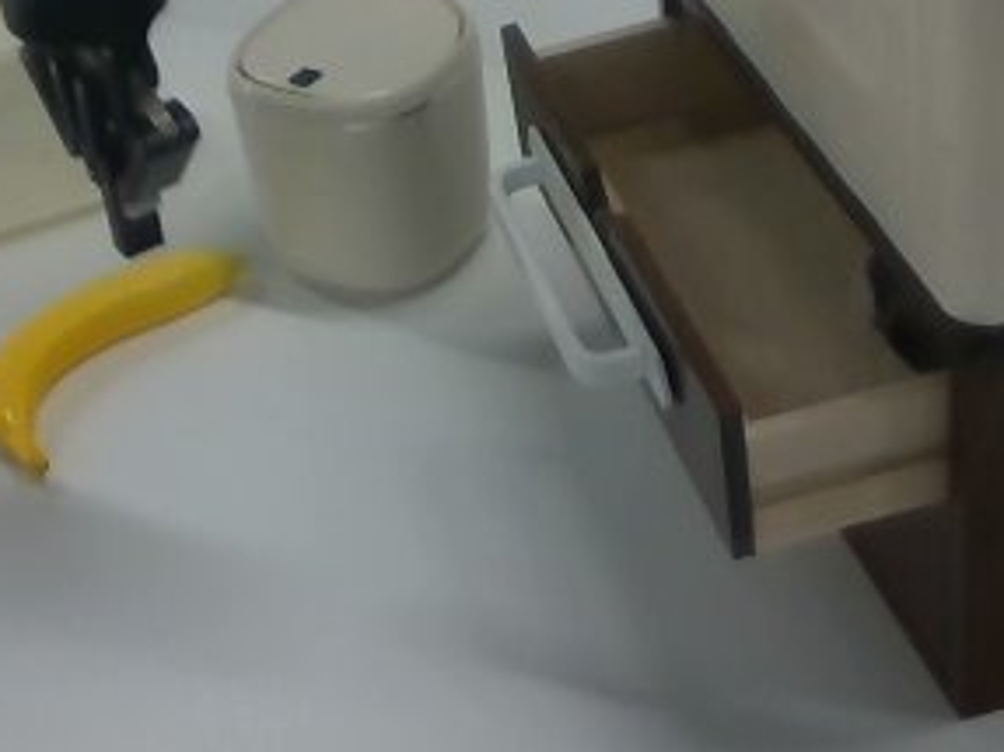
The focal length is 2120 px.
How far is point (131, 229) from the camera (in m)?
0.985
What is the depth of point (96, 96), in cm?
93.3
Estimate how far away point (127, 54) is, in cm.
91.2
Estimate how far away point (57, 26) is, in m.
0.898
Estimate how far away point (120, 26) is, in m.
0.904
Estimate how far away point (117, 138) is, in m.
0.956
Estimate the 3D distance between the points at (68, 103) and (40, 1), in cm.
7.5
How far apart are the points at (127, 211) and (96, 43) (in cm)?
10.5
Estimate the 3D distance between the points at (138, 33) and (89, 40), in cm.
2.2
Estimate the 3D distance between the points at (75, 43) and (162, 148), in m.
0.058
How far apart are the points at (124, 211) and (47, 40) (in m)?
0.110
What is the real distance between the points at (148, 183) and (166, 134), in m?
0.048
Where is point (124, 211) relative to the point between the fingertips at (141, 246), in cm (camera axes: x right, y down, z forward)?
-0.5, -1.7, -2.2
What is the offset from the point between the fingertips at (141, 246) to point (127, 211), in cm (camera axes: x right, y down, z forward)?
-0.3, -1.7, -2.5
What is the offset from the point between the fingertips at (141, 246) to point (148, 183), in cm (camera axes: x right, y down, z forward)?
0.9, -3.0, -5.1
